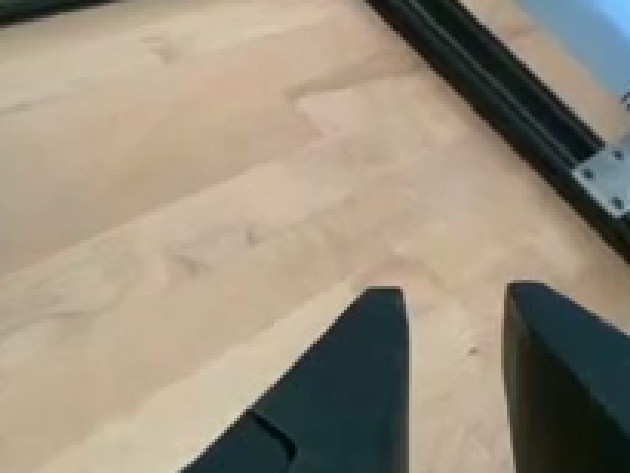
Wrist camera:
(1) What's the distance to the spot at (161, 456) from the camera position?
Solution: Maybe 49.0 centimeters.
(2) Which is closer to the camera if you compare the spot at (514, 271) and the spot at (597, 16)?
Solution: The spot at (514, 271), I think.
(3) i need the depth for the spot at (278, 47)
Solution: It's roughly 72.8 centimeters from the lens.
(4) I want to know how far the spot at (275, 456) is from the camera.
Solution: It's 6.9 centimeters away.
